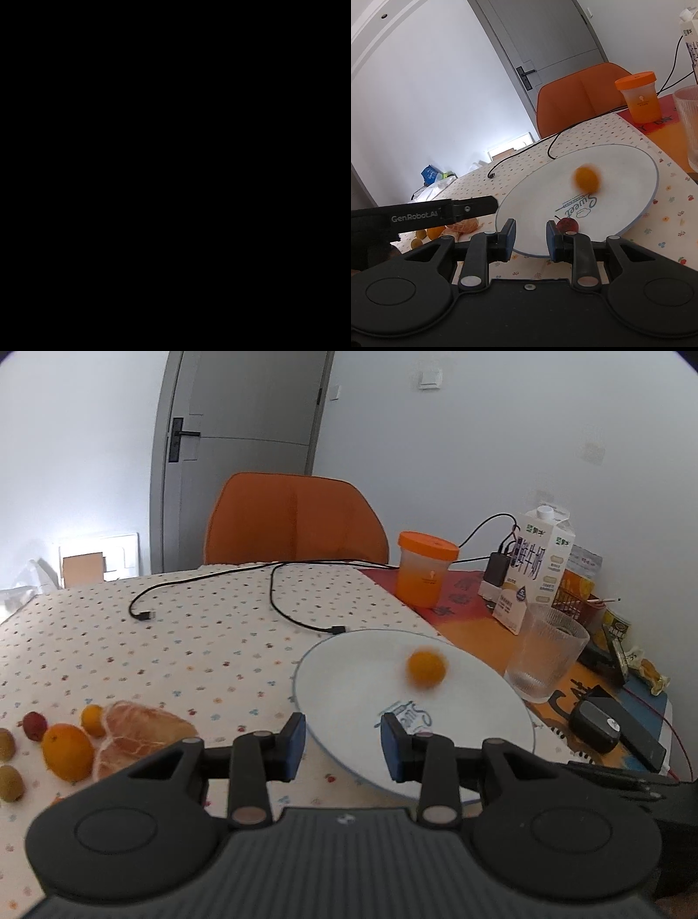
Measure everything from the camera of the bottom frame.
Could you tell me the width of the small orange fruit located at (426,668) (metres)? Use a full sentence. A grasp on the small orange fruit located at (426,668) requires a jaw opening of about 0.039 m.
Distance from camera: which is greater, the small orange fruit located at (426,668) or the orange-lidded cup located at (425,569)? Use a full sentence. Of the small orange fruit located at (426,668) and the orange-lidded cup located at (425,569), the one sitting further away is the orange-lidded cup.
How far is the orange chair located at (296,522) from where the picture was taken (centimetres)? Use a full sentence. Looking through the camera, the orange chair located at (296,522) is about 78.1 cm away.
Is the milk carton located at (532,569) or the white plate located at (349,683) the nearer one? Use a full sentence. Out of the milk carton located at (532,569) and the white plate located at (349,683), closest to the camera is the white plate.
